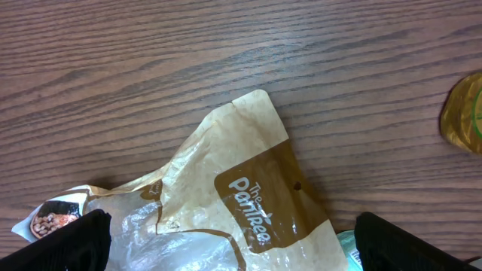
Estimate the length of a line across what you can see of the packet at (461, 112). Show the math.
Real span ≈ 4.8 cm
Edges: (461, 80), (461, 147)
Span in pixels = 147 - 80 = 67 px
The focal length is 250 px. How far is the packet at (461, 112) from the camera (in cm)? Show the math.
Depth = focal length * real span / span in pixels = 250 * 4.8 / 67 = 17.9 cm
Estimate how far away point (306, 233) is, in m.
0.18
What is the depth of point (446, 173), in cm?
18.9
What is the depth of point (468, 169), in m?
0.19
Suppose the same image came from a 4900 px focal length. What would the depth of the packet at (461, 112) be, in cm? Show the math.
Depth = focal length * real span / span in pixels = 4900 * 4.8 / 67 = 351.0 cm
